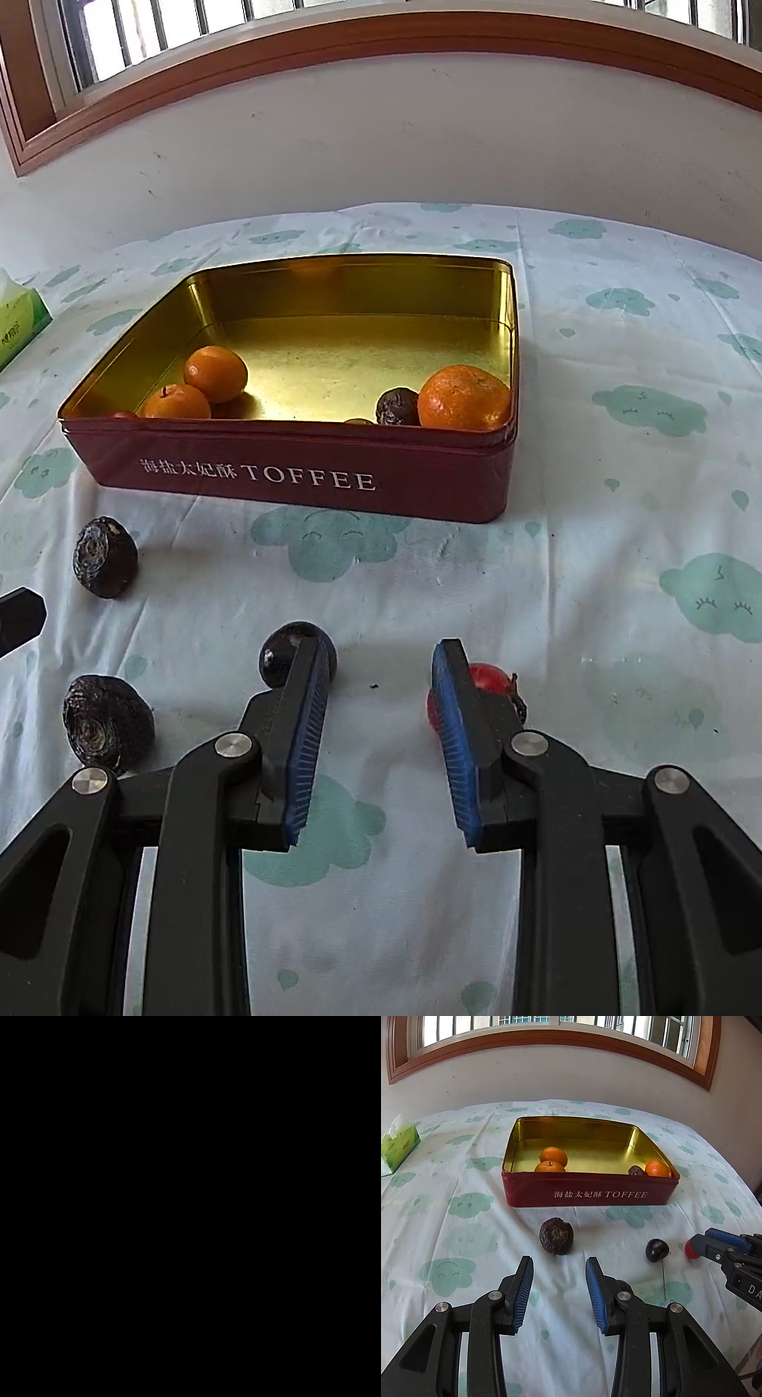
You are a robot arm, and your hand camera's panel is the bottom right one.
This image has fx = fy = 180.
Checking: how far is the red toffee tin at [587, 1194] from my camera right now? [centimeters] Roughly is fine. Don't use digits.
Twenty-one centimetres
The surface at [513, 1269] — depth? [centimeters] Roughly is fine. Don't use digits.
Sixteen centimetres
what depth is the cloud-printed tablecloth at [410, 1221] at
[centimeters] Roughly is fine. Don't use digits.
Seventeen centimetres
What's the depth of the surface at [536, 1180] in this frame? [centimeters] Roughly is fine. Don't use digits.
Nineteen centimetres
